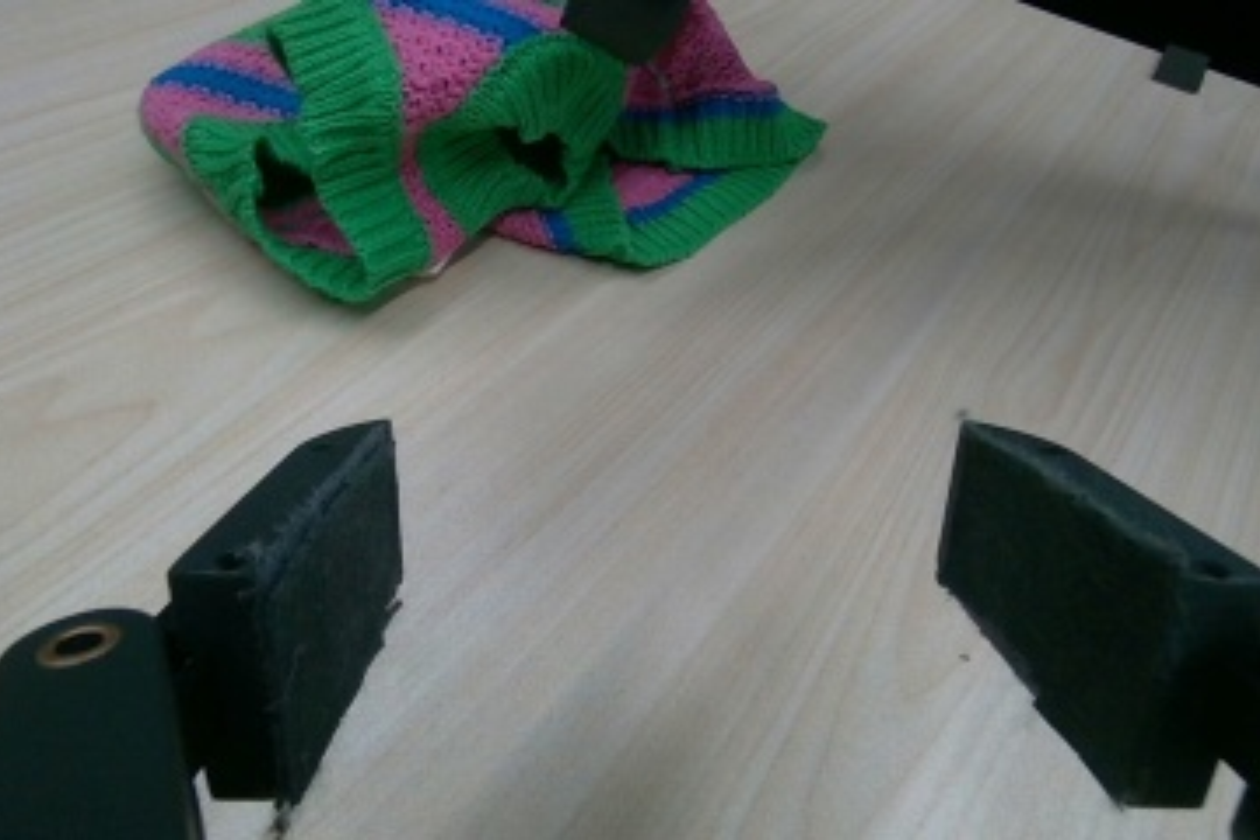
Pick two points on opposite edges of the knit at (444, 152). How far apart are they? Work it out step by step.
Real size ≈ 20.1 cm
Edges: (162, 152), (810, 152)
Size in the image = 810 − 162 = 648 px
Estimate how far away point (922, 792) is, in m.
0.140
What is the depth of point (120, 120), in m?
0.245
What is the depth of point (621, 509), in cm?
17.2
